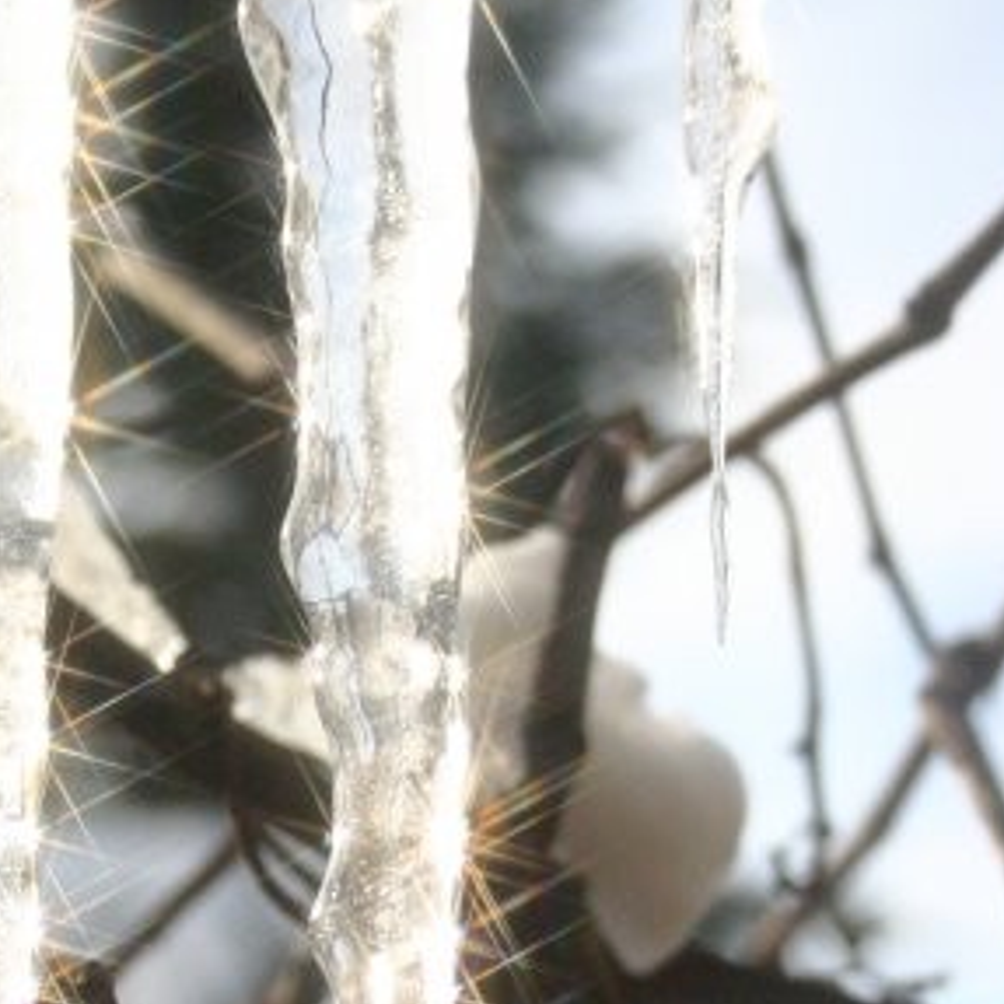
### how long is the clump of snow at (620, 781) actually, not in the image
I'd say 11.3cm.

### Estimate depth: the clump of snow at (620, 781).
Around 94.6cm.

